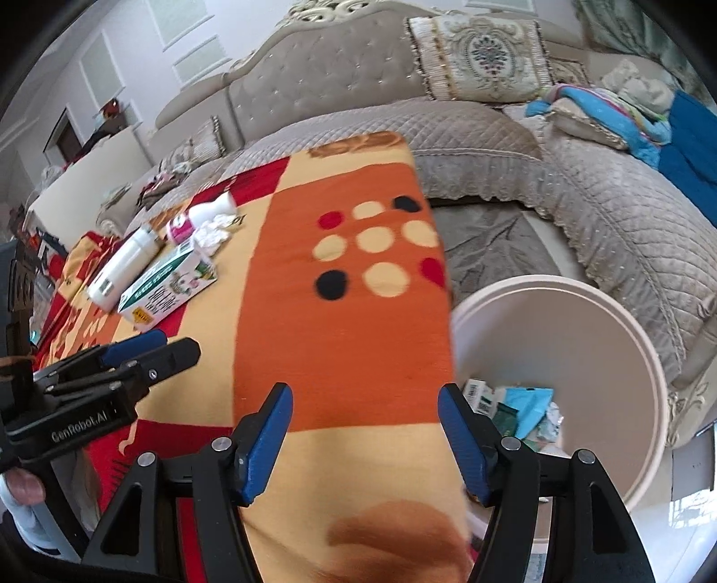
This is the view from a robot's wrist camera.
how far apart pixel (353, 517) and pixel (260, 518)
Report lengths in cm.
5.5
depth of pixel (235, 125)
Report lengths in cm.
128.1
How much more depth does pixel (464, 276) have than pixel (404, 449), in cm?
69.1
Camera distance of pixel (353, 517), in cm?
11.2
